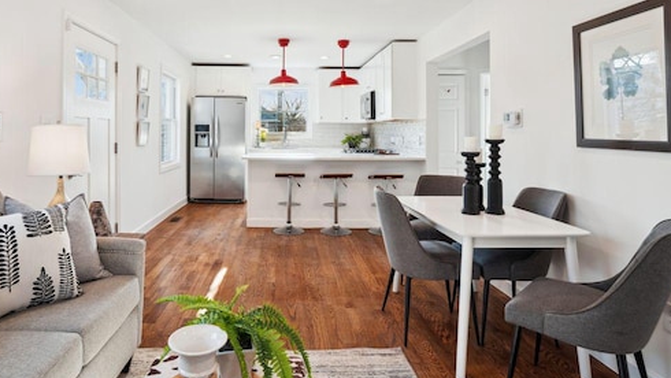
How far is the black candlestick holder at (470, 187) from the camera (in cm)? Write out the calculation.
Endpoints: (471, 151), (471, 215)
Real size ≈ 39.0 cm
Size in the image = 215 - 151 = 64 px
Focal length ≈ 400 px
Depth = focal length · real size / size in the image = 400 · 39.0 / 64 = 243.8 cm
